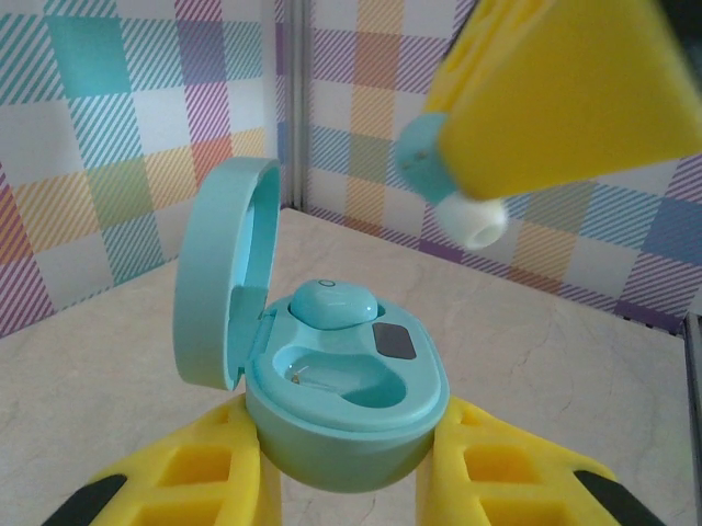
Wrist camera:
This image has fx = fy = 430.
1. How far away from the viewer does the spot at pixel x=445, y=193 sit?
3.2 in
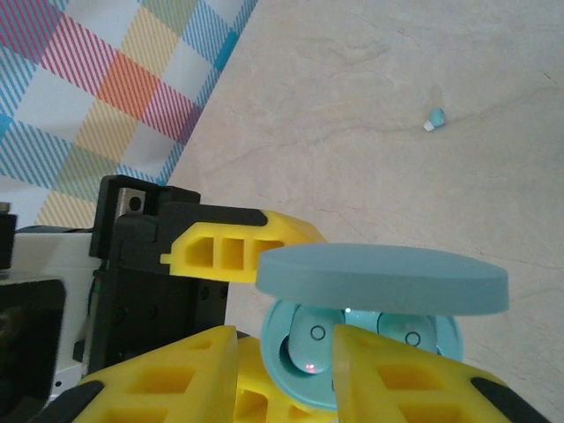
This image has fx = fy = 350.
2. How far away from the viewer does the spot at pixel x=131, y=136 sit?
25.4 in
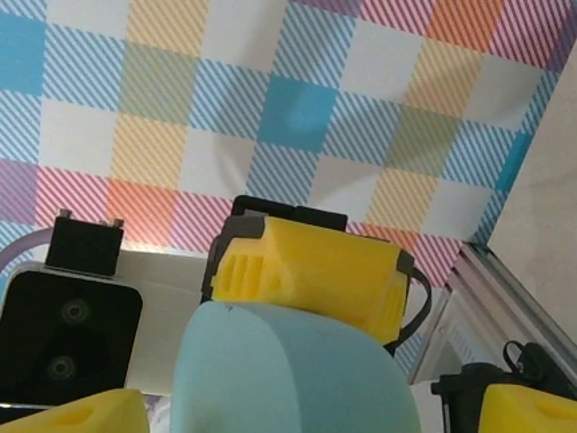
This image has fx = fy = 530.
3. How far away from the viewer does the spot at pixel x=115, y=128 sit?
25.8 in
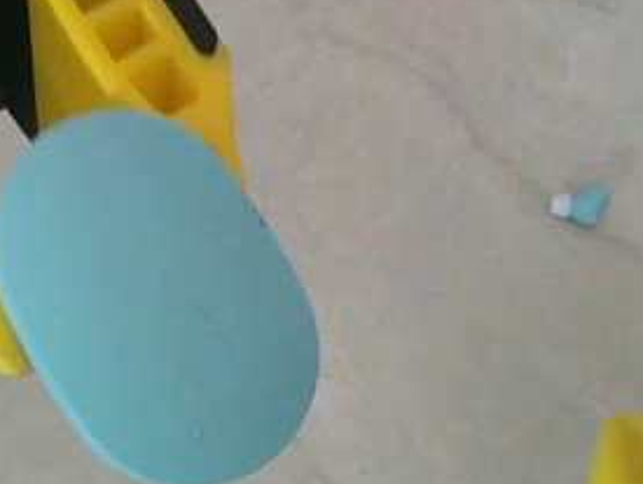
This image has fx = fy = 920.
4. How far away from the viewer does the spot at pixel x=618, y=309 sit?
17.9 in
